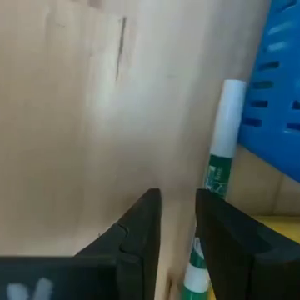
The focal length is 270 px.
1. Should the TCP slide left or right to align with the green-and-white marker located at (216,180)?
Right
